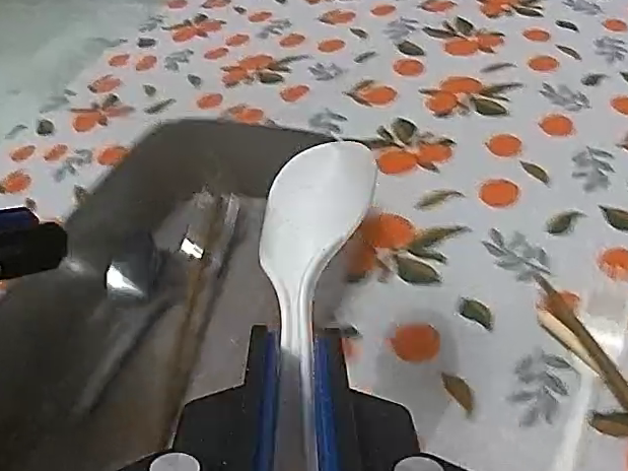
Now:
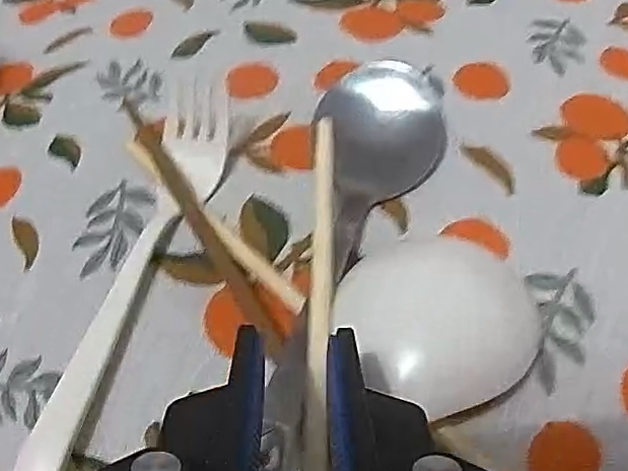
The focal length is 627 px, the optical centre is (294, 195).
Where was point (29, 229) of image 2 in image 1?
[461, 384]
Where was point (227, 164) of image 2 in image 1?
[624, 340]
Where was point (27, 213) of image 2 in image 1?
[454, 369]
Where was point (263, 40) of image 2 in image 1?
[620, 225]
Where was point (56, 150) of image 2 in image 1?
[465, 312]
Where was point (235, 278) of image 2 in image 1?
out of view
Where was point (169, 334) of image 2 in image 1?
out of view
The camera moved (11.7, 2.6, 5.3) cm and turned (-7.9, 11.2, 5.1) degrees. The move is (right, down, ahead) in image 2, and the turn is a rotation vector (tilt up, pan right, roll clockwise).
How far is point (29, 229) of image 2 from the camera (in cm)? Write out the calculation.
In image 1: (461, 384)
Lens distortion: too large to triangulate
Depth by eye ~ 20.5 cm
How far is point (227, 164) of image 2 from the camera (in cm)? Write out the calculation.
In image 1: (624, 340)
Lens distortion: too large to triangulate
Depth by eye ~ 21.1 cm
